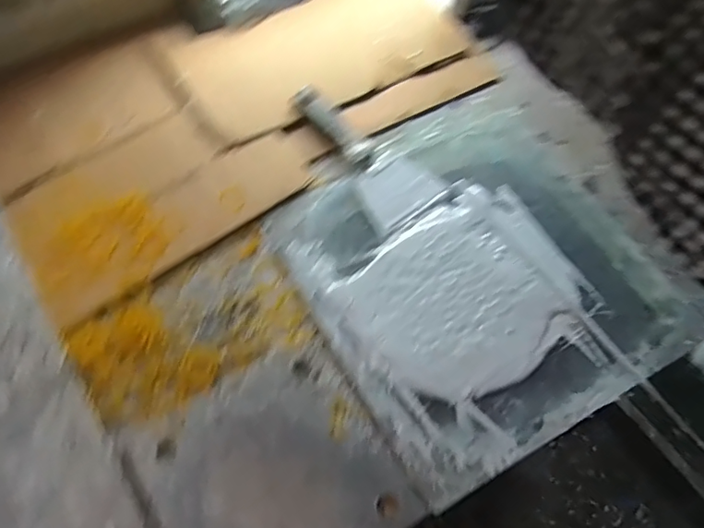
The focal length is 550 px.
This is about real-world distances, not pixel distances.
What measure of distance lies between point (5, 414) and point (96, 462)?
97 mm

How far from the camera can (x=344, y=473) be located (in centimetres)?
48.1

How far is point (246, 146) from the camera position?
624mm

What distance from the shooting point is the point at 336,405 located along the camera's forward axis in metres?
0.503

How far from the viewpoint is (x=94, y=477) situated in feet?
1.483

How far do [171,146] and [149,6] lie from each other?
0.218 m

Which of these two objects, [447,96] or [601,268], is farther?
[447,96]

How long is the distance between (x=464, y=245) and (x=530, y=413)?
181 millimetres

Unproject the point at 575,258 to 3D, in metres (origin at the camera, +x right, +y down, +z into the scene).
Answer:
(0.240, -0.007, 0.605)

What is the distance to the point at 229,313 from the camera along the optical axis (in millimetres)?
545

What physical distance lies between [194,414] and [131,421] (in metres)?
0.056

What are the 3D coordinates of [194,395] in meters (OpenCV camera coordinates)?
(-0.148, 0.123, 0.503)

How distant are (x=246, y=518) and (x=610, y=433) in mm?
967

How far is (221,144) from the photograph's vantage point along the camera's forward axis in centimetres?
62.2

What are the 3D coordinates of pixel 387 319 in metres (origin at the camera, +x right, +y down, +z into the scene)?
(0.035, 0.056, 0.548)

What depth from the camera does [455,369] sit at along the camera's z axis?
52.9cm

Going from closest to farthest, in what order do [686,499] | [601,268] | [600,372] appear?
1. [600,372]
2. [601,268]
3. [686,499]

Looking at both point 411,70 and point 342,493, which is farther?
point 411,70

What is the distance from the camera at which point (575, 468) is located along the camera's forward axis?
1.178 meters

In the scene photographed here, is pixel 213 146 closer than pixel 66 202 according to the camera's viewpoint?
No

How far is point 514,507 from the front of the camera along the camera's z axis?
3.770ft

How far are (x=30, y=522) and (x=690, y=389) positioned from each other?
1.194 m

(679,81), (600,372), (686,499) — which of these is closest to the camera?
(679,81)
